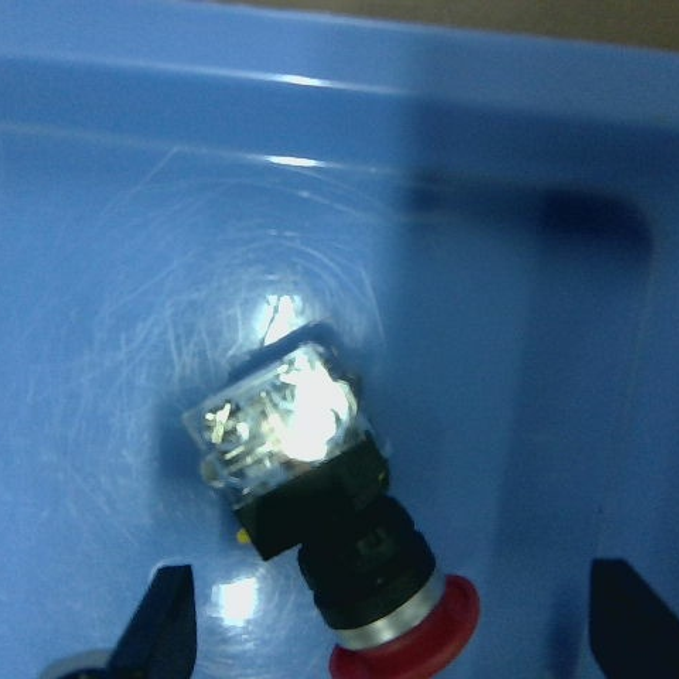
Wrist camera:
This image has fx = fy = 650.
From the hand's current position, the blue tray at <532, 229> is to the right.
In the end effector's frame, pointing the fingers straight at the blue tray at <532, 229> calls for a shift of 3.5 cm to the right and 8.4 cm up.
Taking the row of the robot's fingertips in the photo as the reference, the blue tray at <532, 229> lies above it.
